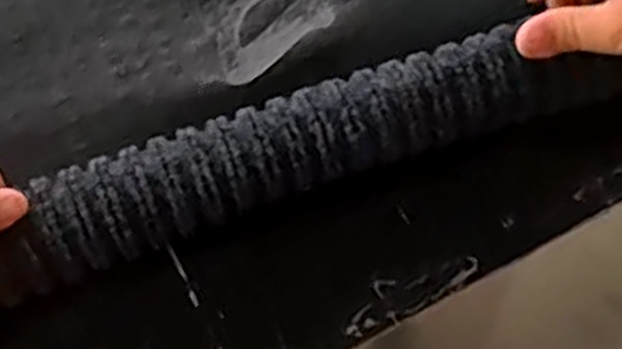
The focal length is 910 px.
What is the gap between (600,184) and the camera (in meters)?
0.517

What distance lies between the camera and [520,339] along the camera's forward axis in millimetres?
1488

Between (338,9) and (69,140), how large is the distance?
168mm

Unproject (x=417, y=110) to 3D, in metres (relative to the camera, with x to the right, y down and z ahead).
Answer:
(0.054, -0.033, 0.470)

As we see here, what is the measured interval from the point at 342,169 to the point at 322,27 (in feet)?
0.310

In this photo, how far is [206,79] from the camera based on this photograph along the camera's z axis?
0.506 meters

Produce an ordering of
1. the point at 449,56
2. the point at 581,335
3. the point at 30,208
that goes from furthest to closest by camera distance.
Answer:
the point at 581,335
the point at 449,56
the point at 30,208

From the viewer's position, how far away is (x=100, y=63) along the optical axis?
50.7 cm

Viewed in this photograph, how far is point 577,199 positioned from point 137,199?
0.791 feet

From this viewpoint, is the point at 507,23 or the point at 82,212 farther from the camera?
the point at 507,23

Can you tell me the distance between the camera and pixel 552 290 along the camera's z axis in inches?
57.43

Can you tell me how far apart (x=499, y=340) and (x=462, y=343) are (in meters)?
0.058

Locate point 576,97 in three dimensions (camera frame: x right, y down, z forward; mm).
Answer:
(142, -42, 506)

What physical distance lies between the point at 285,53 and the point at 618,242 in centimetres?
102.0

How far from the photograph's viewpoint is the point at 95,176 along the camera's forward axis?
0.447m

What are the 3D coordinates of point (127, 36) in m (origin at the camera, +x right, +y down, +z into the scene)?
(-0.104, -0.078, 0.512)

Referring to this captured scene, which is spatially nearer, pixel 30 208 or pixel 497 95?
pixel 30 208

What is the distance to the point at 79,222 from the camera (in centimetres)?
43.9

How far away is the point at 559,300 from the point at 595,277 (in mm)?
67

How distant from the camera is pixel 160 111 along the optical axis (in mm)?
497

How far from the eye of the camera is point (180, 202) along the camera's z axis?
44.8 centimetres

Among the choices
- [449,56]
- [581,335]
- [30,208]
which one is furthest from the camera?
[581,335]

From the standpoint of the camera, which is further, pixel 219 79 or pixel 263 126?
pixel 219 79
